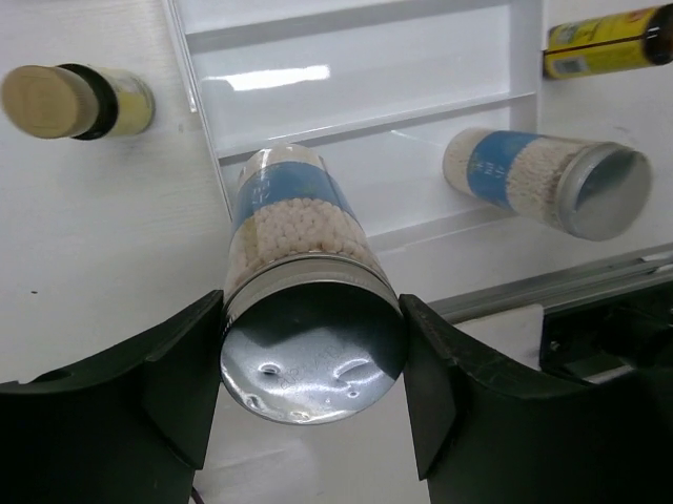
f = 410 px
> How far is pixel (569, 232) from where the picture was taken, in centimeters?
25.2
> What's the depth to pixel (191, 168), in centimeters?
32.6
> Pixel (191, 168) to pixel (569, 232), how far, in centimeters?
27.2
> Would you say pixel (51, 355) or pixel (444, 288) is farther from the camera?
pixel (444, 288)
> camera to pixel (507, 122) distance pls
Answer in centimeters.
37.3
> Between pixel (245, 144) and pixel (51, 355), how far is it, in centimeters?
24.6
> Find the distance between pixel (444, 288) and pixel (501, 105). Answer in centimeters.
18.0
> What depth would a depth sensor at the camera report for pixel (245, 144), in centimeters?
32.2
